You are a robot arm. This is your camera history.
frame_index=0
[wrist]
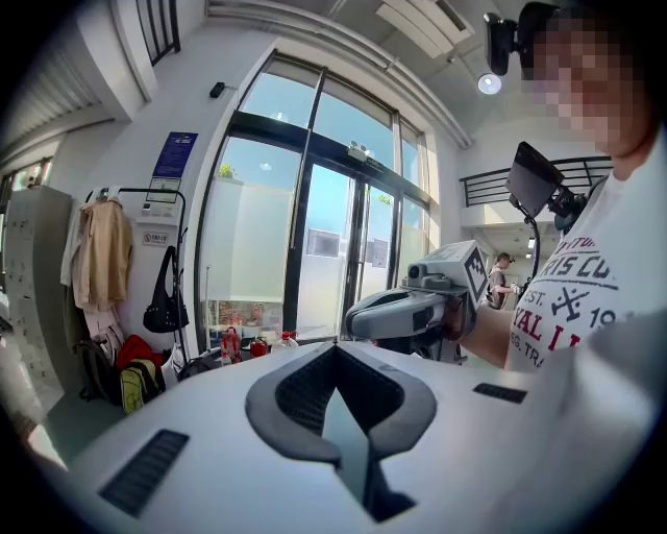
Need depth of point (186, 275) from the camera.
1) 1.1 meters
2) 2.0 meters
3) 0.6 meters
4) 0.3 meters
1) 1.1 meters
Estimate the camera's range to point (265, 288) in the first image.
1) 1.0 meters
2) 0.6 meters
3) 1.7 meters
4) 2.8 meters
3) 1.7 meters
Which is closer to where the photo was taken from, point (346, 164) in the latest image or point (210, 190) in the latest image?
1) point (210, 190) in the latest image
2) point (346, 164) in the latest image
1) point (210, 190) in the latest image
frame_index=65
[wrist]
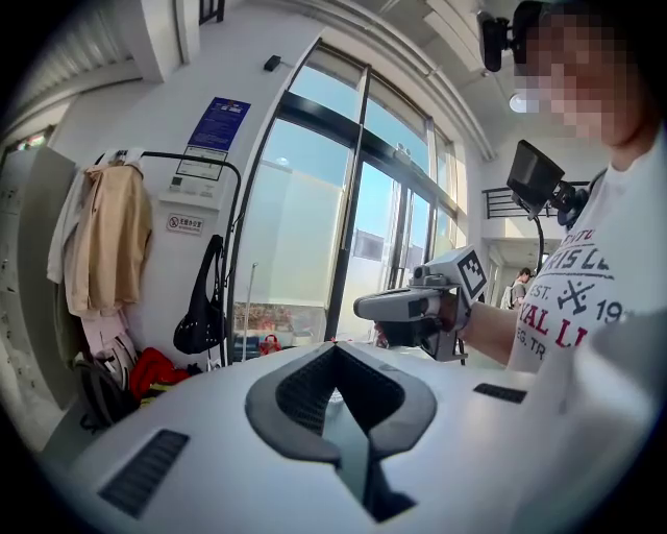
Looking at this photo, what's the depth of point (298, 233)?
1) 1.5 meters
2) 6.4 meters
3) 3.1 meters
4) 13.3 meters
1) 1.5 meters
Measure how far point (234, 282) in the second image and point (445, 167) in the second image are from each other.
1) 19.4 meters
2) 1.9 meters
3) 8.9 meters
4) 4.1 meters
4) 4.1 meters
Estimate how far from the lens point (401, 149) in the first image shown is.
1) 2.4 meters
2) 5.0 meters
1) 2.4 meters
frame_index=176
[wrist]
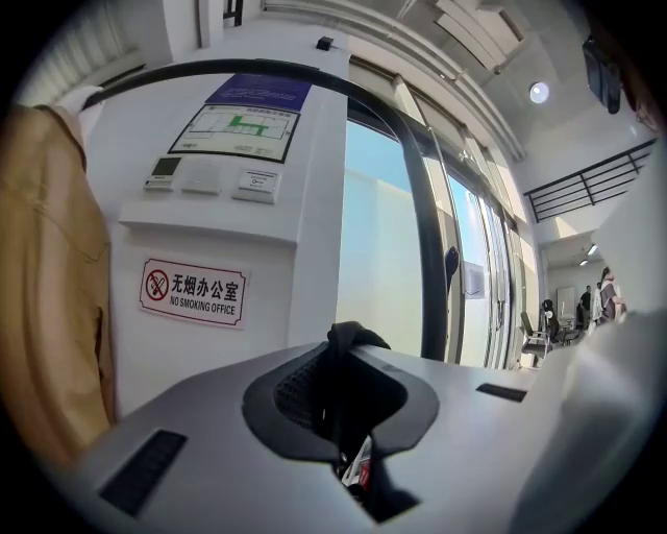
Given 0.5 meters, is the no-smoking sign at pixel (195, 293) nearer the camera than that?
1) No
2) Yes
2) Yes
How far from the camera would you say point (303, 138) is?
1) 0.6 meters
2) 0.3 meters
2) 0.3 meters
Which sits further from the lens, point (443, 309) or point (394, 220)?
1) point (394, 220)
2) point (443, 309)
1) point (394, 220)
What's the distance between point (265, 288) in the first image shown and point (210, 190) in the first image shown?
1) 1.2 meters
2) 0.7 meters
1) 1.2 meters
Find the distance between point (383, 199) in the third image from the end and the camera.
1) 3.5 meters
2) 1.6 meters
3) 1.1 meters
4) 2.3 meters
4) 2.3 meters
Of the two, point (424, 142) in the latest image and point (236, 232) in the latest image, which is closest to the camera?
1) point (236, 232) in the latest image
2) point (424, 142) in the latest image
1) point (236, 232) in the latest image
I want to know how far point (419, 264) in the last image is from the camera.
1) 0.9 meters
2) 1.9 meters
1) 0.9 meters
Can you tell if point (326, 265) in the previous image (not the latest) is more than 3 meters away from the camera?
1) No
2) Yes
1) No
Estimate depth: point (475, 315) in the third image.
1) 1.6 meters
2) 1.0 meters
2) 1.0 meters
